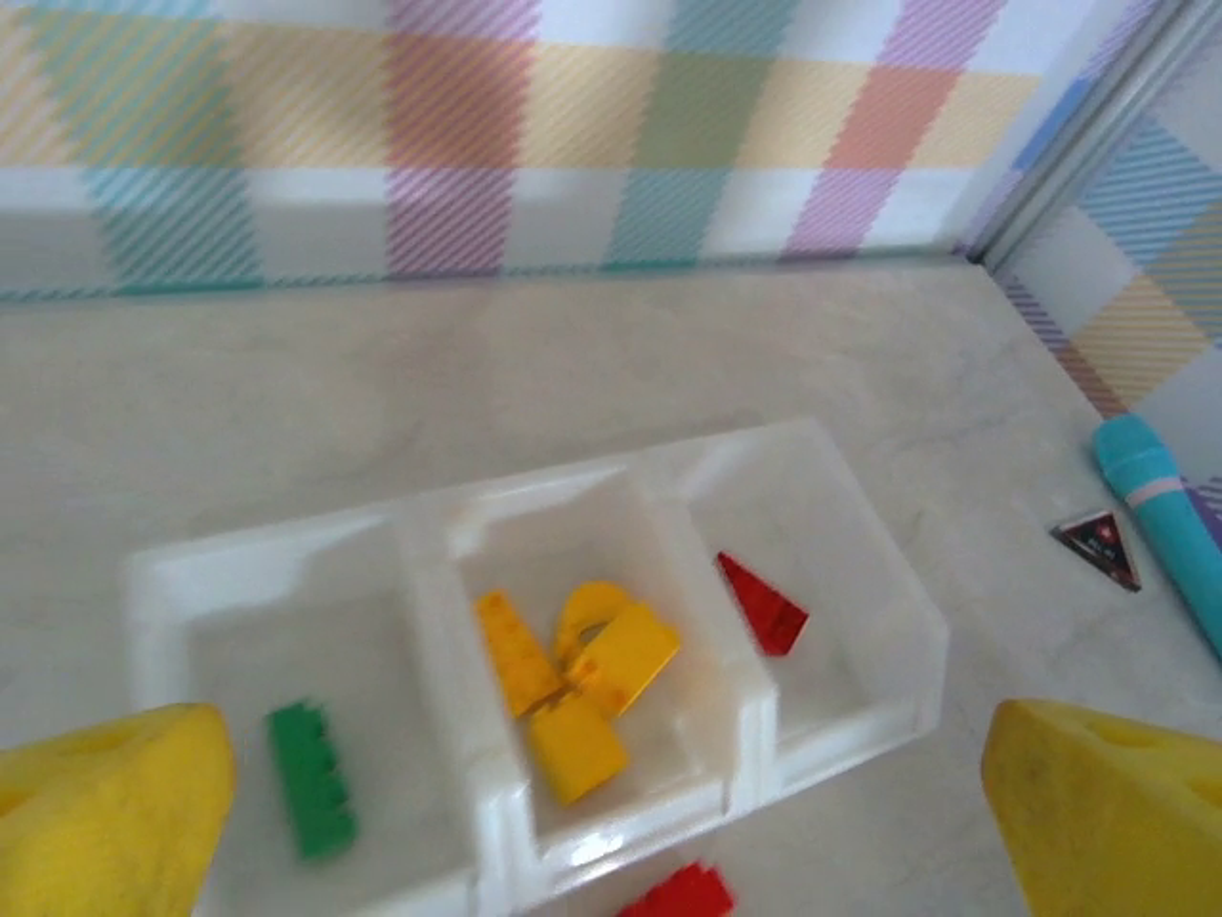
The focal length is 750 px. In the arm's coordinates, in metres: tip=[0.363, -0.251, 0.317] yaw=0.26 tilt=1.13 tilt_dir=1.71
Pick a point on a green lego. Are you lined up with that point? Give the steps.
Green lego: at (316, 793)
Spot straight below the gripper: below the image
Error right in the image ≈ -0.059 m
Error up in the image ≈ 0.054 m
Image right, in the arm's axes = (cos(yaw), sin(yaw)) = (cos(0.26), sin(0.26)) = (0.966, 0.257)
Image up, in the arm's axes = (-sin(yaw), cos(yaw)) = (-0.257, 0.966)
Move = error right × image right + error up × image up = -0.059 × (0.966, 0.257) + 0.054 × (-0.257, 0.966) = (-0.071, 0.037) m
Goal = tip + move = (0.363, -0.251) + (-0.071, 0.037) = (0.292, -0.214) m
Distance to move = √((-0.071)² + 0.037²) = 0.080 m
Lined up (within 0.02 m)? 0.080 ≥ 0.02, so no
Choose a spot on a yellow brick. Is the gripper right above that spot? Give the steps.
Yellow brick: at (634, 648)
Spot straight below the gripper: below the image
Error right in the image ≈ 0.073 m
Error up in the image ≈ 0.117 m
Image right, in the arm's axes = (cos(yaw), sin(yaw)) = (cos(0.26), sin(0.26)) = (0.966, 0.257)
Image up, in the arm's axes = (-sin(yaw), cos(yaw)) = (-0.257, 0.966)
Move = error right × image right + error up × image up = 0.073 × (0.966, 0.257) + 0.117 × (-0.257, 0.966) = (0.040, 0.132) m
Goal = tip + move = (0.363, -0.251) + (0.040, 0.132) = (0.403, -0.119) m
Distance to move = √(0.040² + 0.132²) = 0.138 m
Lined up (within 0.02 m)? 0.138 ≥ 0.02, so no
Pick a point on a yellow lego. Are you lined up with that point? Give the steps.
Yellow lego: at (579, 749)
Spot straight below the gripper: below the image
Error right in the image ≈ 0.054 m
Error up in the image ≈ 0.080 m
Image right, in the arm's axes = (cos(yaw), sin(yaw)) = (cos(0.26), sin(0.26)) = (0.966, 0.257)
Image up, in the arm's axes = (-sin(yaw), cos(yaw)) = (-0.257, 0.966)
Move = error right × image right + error up × image up = 0.054 × (0.966, 0.257) + 0.080 × (-0.257, 0.966) = (0.032, 0.091) m
Goal = tip + move = (0.363, -0.251) + (0.032, 0.091) = (0.395, -0.160) m
Distance to move = √(0.032² + 0.091²) = 0.096 m
Lined up (within 0.02 m)? 0.096 ≥ 0.02, so no
